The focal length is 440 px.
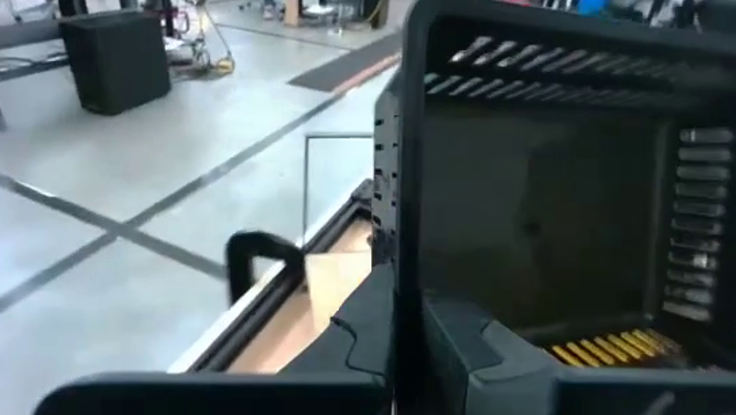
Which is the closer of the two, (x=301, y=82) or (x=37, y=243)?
(x=37, y=243)

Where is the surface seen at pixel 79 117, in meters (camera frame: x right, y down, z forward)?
(-1.864, -0.581, 2.789)

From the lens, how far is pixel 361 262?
0.45 m

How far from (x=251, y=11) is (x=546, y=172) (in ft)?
19.48

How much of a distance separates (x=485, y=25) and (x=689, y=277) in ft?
0.61

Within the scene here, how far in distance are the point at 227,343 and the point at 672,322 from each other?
0.34 m

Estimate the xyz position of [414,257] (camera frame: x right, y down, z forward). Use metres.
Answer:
(0.010, 0.011, 0.095)

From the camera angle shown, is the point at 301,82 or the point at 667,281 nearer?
the point at 667,281

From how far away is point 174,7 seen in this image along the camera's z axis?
12.455 feet

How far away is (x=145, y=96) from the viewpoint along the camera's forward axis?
118.78 inches

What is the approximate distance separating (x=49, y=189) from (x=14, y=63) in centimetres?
155.0

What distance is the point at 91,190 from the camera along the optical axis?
2.13m

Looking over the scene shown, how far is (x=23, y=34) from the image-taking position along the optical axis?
2.69 metres

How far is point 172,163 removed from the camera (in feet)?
7.92

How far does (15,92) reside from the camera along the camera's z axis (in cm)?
301.6

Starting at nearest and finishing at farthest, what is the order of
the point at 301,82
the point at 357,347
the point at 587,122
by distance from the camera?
the point at 357,347 → the point at 587,122 → the point at 301,82

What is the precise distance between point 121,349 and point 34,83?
9.159 feet

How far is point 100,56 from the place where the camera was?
2614 mm

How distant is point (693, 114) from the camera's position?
0.668 feet

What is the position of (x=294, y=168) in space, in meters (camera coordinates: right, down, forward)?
(-0.411, -0.215, 2.455)

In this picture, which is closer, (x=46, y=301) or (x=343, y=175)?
(x=46, y=301)

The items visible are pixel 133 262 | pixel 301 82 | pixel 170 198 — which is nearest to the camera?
pixel 133 262

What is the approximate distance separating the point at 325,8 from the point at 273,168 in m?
3.47
